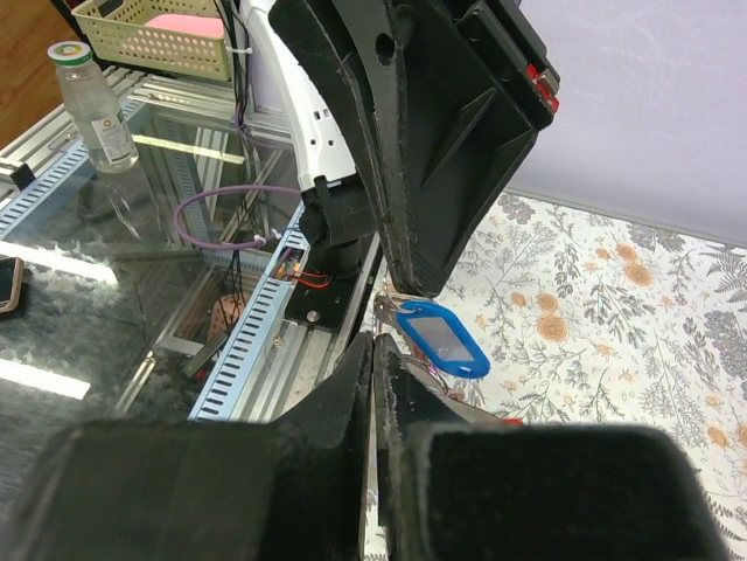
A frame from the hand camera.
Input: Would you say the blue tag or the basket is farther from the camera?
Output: the basket
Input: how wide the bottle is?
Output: 2.4 in
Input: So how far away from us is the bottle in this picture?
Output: 23.1 in
